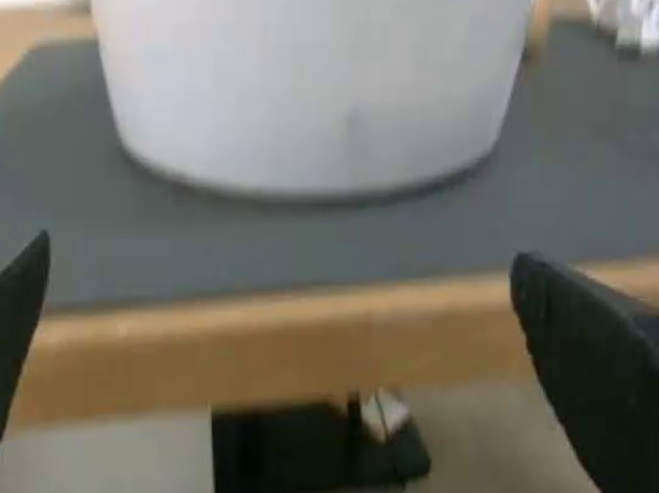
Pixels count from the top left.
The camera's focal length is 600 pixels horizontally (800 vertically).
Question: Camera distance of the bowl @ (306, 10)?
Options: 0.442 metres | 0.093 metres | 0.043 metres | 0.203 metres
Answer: 0.203 metres

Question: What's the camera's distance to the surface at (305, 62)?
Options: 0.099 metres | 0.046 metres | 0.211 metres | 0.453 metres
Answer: 0.211 metres

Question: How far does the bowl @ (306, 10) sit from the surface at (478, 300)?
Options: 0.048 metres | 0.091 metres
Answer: 0.091 metres

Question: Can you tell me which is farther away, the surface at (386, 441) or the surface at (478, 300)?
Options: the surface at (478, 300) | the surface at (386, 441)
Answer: the surface at (386, 441)

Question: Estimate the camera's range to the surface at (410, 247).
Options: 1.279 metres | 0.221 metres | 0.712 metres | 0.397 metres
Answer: 0.221 metres

